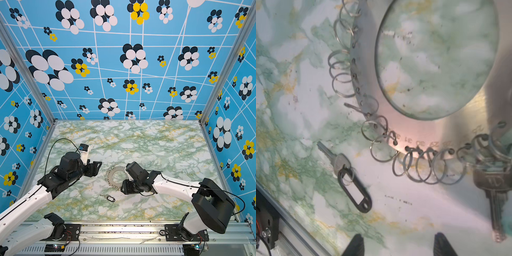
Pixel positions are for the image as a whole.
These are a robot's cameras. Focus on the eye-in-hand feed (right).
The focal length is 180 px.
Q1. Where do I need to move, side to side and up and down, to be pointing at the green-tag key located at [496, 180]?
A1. Just 6.3 cm to the right and 1.7 cm up.

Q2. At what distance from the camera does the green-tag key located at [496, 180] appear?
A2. Roughly 11.2 cm.

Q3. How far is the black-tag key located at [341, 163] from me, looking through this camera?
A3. 18.1 cm, roughly.

